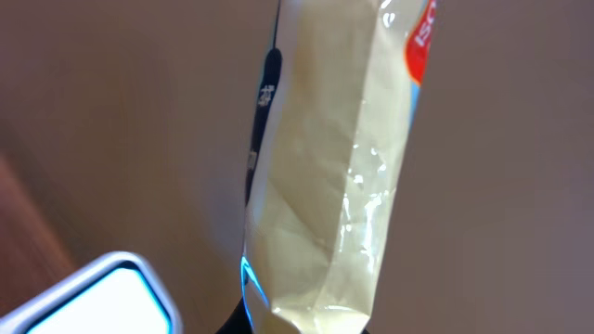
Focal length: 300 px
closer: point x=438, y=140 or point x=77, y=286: point x=77, y=286
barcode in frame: no
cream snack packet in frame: yes
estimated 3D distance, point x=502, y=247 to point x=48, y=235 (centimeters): 41.4
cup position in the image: not in the image
